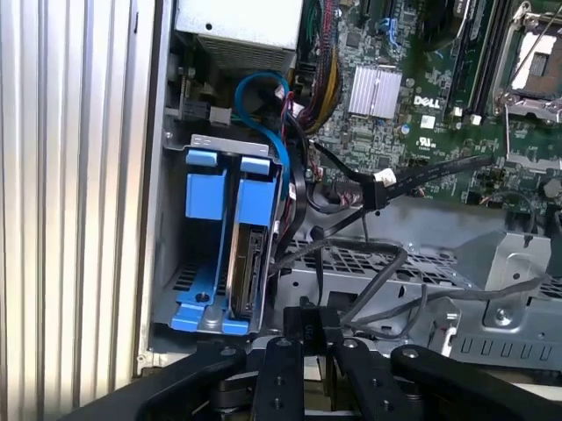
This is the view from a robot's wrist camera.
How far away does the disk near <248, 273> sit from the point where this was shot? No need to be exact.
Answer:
22 centimetres
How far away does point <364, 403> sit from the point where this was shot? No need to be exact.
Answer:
8 centimetres
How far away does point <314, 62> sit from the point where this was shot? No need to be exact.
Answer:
31 centimetres
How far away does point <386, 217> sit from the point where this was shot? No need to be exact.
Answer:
37 centimetres
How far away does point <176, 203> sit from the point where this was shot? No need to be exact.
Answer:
25 centimetres
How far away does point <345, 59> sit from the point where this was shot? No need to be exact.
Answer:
32 centimetres
